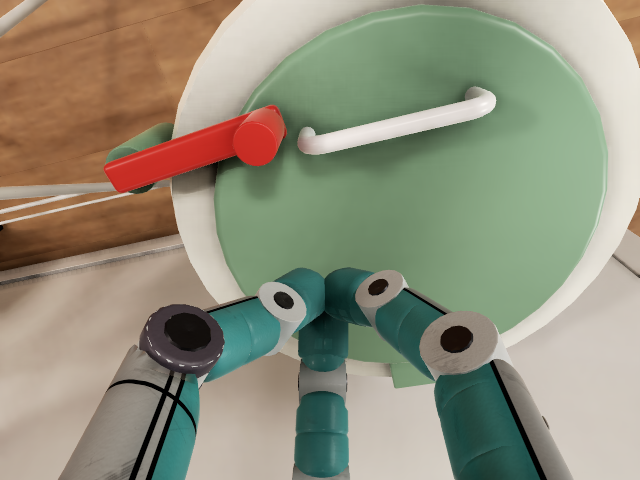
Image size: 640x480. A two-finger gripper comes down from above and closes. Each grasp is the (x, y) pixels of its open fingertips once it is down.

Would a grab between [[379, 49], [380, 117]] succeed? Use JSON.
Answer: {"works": false, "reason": "finger_hits_object"}

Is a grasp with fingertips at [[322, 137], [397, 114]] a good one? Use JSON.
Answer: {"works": false, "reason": "too_narrow"}

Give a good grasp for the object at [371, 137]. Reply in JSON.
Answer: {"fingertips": [[385, 89], [394, 146]]}

